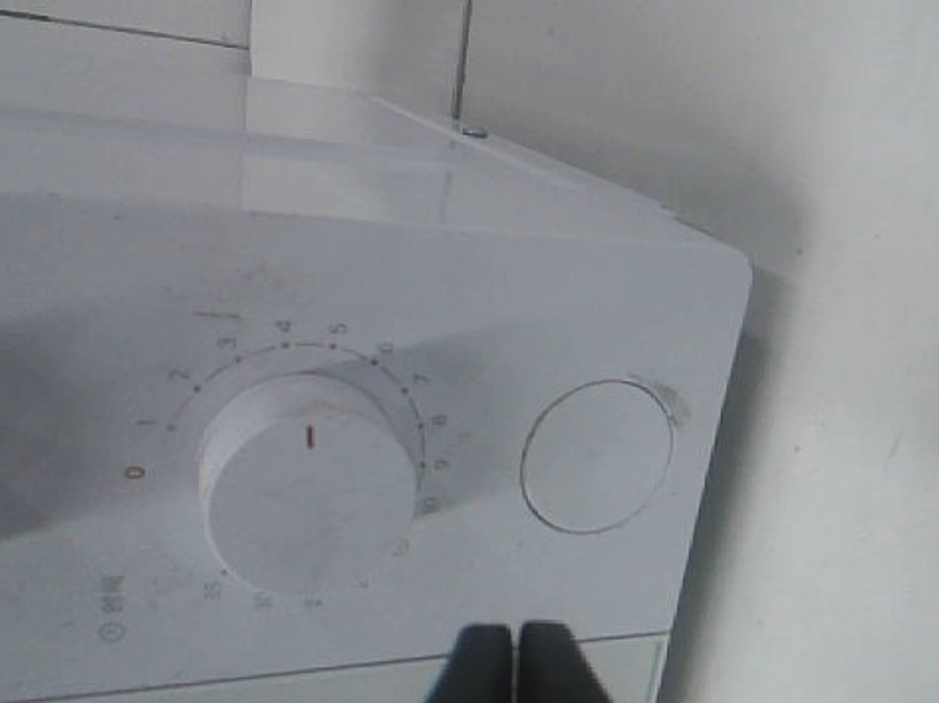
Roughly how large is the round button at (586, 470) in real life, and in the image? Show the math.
Actual size ≈ 3.5 cm
Edge pixels: (547, 523), (647, 390)
Apparent size = sqrt((647 - 547)^2 + (523 - 390)^2) = 166 px
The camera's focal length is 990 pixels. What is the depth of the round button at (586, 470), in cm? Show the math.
Distance = focal length * actual size / apparent size = 990 * 3.5 / 166 = 20.9 cm
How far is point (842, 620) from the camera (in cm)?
20.6
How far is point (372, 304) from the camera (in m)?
0.179
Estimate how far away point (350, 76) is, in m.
0.578
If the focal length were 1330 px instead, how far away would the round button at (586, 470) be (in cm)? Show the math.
Distance = focal length * actual size / apparent size = 1330 * 3.5 / 166 = 28.0 cm
